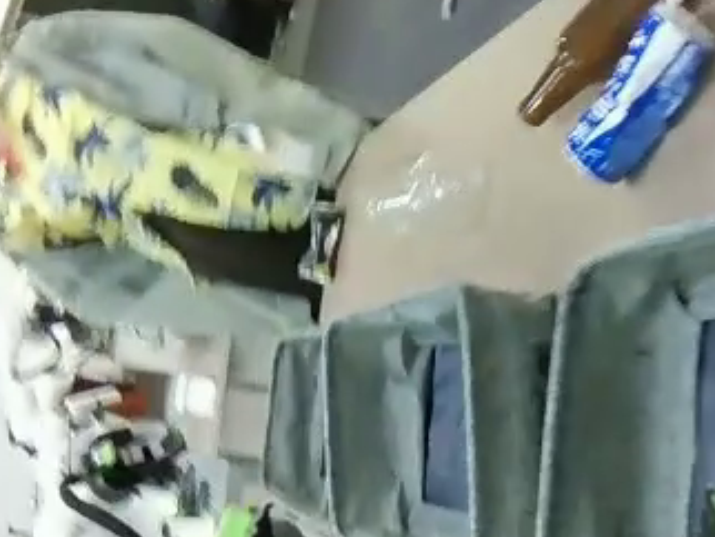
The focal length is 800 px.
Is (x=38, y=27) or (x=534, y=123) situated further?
(x=38, y=27)

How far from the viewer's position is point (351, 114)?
1.26 meters

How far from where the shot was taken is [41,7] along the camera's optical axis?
4.85 m

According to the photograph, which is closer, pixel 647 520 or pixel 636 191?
pixel 647 520

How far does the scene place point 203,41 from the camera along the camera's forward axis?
4.236 ft

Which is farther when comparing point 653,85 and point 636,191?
point 636,191

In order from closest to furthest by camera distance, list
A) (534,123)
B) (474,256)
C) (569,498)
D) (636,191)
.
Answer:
(569,498) → (636,191) → (534,123) → (474,256)

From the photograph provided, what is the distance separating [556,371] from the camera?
45.7cm

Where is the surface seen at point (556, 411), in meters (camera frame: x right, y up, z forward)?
(0.115, -0.084, 0.452)

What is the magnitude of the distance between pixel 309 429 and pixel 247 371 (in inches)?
55.64

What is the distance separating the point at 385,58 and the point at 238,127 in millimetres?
2727

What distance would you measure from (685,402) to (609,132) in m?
0.20

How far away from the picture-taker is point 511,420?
536 mm

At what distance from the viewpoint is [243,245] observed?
1.36m

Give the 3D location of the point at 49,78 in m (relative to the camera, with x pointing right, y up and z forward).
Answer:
(-0.513, 0.310, 1.236)

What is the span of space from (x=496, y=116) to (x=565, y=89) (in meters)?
0.17

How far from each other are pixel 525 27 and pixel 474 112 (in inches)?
4.55

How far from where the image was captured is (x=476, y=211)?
79.4cm

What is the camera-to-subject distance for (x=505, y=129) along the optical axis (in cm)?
76.4

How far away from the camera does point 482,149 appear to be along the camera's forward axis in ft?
2.64

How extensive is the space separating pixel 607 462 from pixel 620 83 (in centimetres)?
25.4

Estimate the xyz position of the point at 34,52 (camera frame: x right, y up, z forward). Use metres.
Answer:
(-0.553, 0.361, 1.250)

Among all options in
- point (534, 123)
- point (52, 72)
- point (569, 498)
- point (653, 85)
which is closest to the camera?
point (569, 498)
